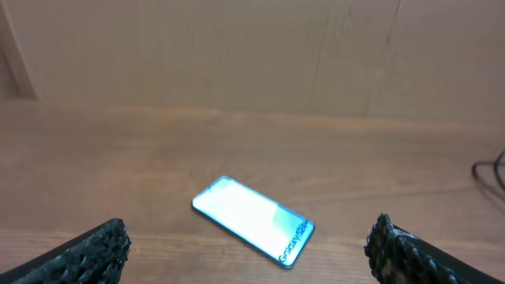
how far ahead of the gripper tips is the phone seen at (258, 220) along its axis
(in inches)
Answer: 7.1 inches
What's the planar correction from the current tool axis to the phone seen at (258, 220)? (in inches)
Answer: right: 0.3 inches / down: 6.4 inches
